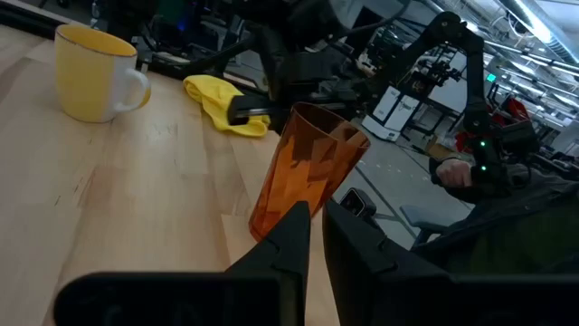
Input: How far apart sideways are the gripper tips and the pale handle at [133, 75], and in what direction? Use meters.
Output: 0.218 m to the left.
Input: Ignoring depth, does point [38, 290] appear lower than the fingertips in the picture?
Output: Yes.
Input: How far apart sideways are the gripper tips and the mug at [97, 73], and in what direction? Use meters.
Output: 0.247 m to the left.
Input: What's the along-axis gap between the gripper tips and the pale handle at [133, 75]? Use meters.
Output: Around 0.300 m.
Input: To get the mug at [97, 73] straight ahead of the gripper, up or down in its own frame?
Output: Up.
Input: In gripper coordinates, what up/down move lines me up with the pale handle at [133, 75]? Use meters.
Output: 0.037 m up.
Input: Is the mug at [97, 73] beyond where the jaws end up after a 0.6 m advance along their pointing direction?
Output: No.
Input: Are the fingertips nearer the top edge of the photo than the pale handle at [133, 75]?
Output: No.
